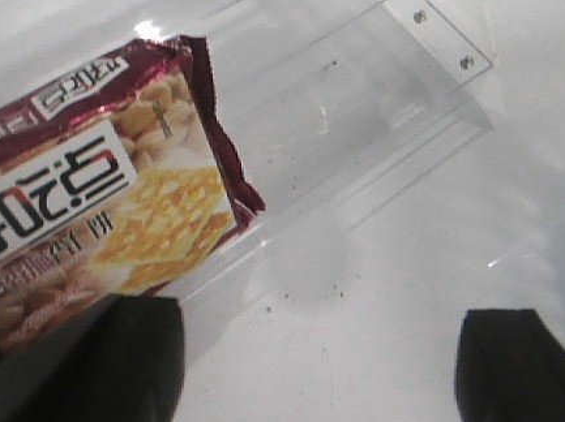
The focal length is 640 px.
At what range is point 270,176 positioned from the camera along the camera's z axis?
38.3 cm

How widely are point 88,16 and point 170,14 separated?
51 mm

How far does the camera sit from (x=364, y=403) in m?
0.330

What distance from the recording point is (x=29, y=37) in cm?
41.7

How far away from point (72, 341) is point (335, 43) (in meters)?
0.361

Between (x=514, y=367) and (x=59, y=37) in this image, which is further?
(x=59, y=37)

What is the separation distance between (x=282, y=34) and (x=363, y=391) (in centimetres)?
23.7

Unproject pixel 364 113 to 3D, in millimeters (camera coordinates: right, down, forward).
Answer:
(52, -62, 403)

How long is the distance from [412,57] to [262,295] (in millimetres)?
191

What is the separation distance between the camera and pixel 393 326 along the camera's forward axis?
0.347m

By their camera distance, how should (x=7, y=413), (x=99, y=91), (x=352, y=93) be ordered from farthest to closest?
(x=352, y=93) > (x=99, y=91) > (x=7, y=413)

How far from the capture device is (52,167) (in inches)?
9.82

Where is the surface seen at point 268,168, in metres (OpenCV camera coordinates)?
(-0.009, -0.025, 0.385)

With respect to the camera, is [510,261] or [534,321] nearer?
[534,321]

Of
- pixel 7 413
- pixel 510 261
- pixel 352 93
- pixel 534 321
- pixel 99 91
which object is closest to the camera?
pixel 7 413

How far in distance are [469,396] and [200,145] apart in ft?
0.676

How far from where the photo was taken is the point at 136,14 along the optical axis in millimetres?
425

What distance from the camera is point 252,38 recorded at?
42.6 cm

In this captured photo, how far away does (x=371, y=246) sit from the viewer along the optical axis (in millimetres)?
366

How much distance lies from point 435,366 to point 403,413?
0.099 feet

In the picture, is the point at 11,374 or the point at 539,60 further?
the point at 539,60

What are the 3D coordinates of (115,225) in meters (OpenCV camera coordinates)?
(-0.072, 0.006, 0.286)

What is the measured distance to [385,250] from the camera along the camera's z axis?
0.366m
